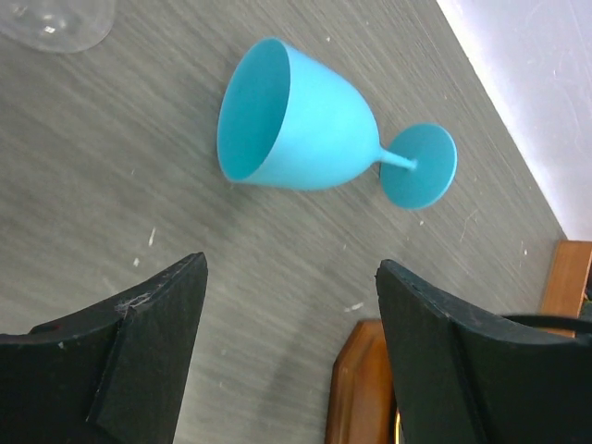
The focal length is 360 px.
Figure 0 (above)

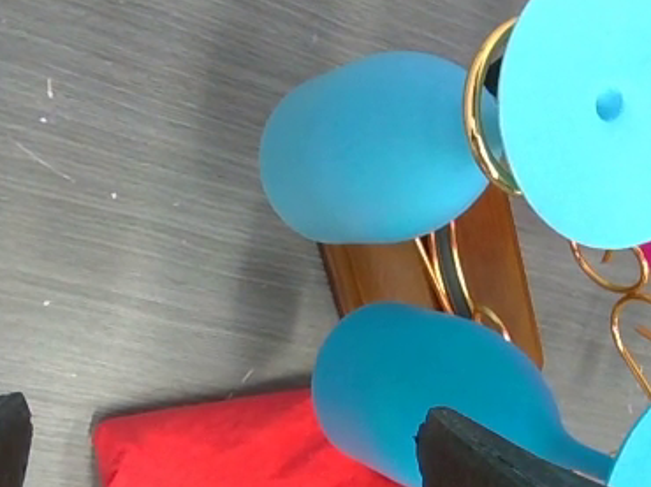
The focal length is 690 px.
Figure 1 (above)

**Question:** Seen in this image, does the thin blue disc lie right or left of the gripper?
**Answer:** right

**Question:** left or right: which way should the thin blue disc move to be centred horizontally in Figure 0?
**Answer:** left

